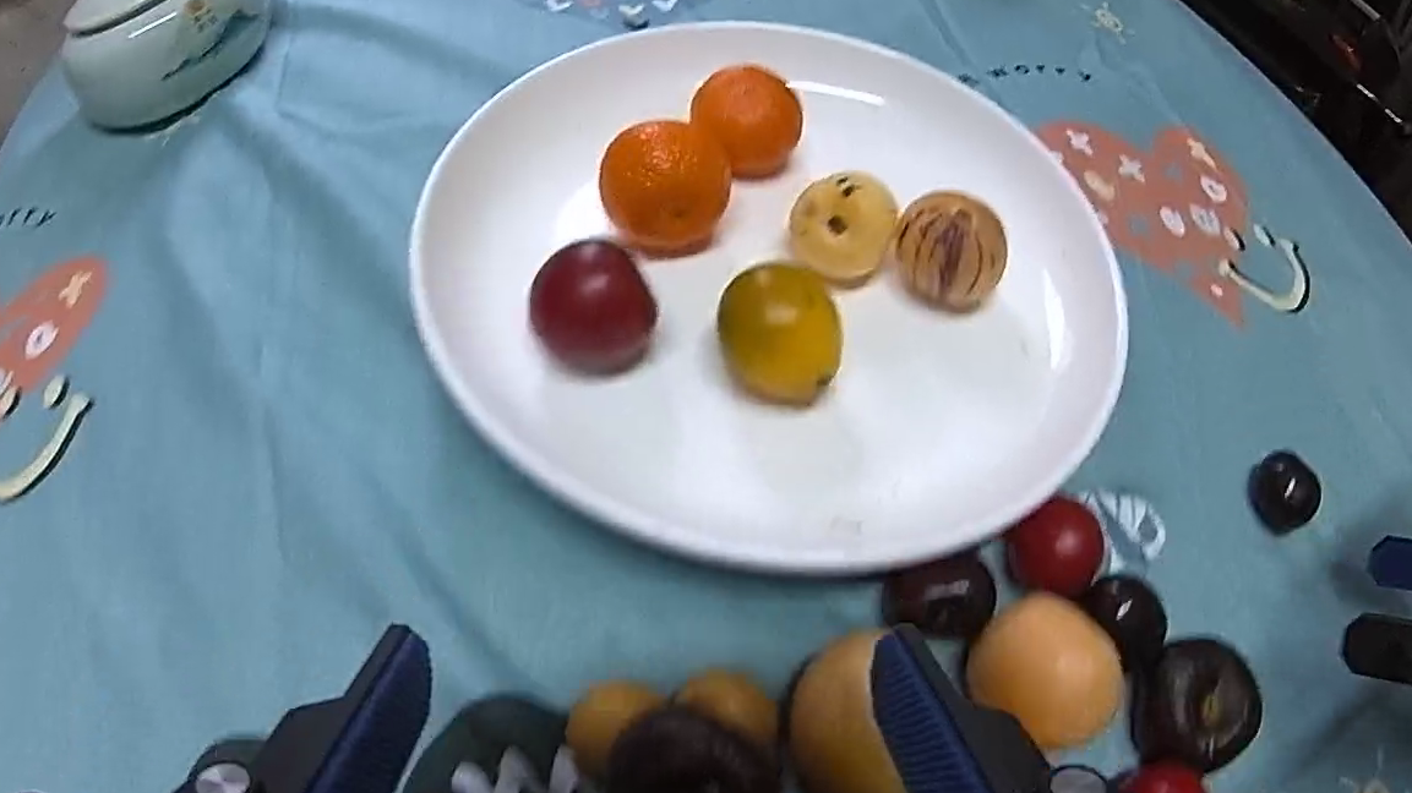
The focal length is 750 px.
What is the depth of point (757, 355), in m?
0.217
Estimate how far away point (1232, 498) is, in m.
0.223
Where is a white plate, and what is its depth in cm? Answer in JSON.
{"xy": [950, 426], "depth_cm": 23.3}
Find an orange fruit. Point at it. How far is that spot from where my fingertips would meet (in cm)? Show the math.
Where the fingertips would meet: pixel (647, 633), depth ≈ 13.1 cm
Orange fruit: pixel (664, 178), depth ≈ 23.6 cm
Ahead = object depth − fingertip depth = 23.6 − 13.1 = 10.5 cm
Right of the fingertips ≈ 0.5 cm
Down from the fingertips ≈ -11.9 cm
Total distance = √(ahead² + right² + down²) = √(10.5² + 0.5² + (-11.9)²) = 15.9 cm
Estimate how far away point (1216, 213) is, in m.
0.301
